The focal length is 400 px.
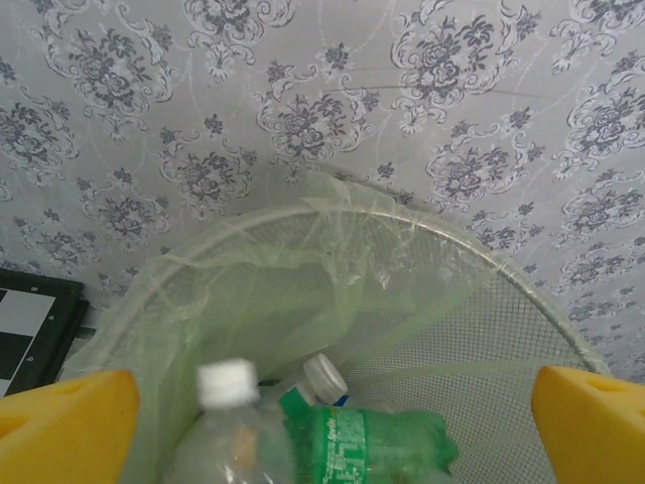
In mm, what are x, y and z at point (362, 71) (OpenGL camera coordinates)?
(19, 93, -215)

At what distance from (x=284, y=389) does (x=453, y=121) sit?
24.8cm

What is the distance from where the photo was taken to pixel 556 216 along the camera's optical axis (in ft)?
1.00

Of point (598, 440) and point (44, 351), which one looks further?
point (44, 351)

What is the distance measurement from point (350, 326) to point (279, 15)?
8.27 inches

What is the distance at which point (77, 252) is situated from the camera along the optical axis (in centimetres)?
35.5

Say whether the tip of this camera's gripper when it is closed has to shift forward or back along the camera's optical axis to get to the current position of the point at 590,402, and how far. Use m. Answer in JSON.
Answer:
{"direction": "back", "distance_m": 0.019}

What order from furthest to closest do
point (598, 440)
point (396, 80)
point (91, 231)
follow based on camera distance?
1. point (91, 231)
2. point (396, 80)
3. point (598, 440)

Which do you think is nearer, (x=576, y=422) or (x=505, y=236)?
(x=576, y=422)

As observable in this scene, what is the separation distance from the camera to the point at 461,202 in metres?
0.29

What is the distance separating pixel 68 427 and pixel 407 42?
0.21m

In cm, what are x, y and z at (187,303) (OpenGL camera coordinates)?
(-6.3, -2.7, -17.7)

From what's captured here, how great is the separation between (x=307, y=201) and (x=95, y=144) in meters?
0.15

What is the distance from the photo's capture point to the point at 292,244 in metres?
0.21

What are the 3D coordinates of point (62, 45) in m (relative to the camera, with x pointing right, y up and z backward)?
(-0.140, 0.104, -0.207)

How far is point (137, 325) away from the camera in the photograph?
154 millimetres

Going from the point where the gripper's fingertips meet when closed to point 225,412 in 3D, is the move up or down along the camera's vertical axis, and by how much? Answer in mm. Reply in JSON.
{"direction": "down", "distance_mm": 58}

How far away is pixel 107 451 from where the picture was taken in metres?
0.08

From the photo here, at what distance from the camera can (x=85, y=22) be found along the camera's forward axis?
0.647 feet

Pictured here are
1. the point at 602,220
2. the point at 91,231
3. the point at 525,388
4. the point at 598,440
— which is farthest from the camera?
the point at 91,231

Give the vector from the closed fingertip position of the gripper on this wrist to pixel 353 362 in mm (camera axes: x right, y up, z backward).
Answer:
(22, -72, -260)

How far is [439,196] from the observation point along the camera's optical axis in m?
0.29

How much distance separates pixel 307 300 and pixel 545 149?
7.20 inches

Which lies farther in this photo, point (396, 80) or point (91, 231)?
point (91, 231)

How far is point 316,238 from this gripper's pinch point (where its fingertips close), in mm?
132

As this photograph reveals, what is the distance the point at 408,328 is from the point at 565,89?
18.4 cm

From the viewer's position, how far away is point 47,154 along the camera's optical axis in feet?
0.87
